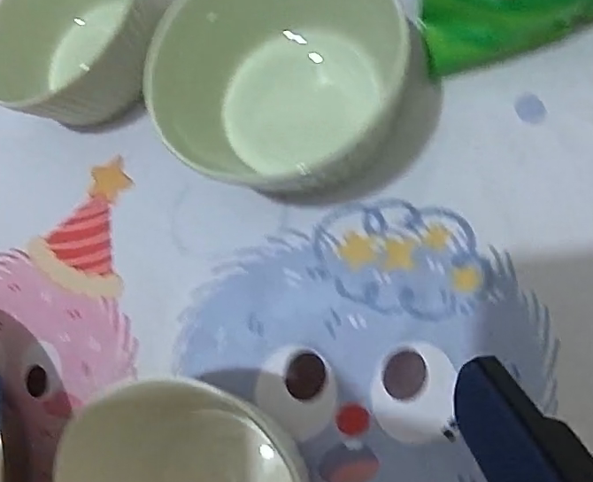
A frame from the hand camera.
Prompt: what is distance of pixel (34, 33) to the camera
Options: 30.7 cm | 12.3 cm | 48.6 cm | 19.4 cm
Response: 30.7 cm

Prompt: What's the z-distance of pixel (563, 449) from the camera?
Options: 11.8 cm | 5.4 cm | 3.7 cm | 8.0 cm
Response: 8.0 cm

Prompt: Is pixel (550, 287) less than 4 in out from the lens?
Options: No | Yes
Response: No

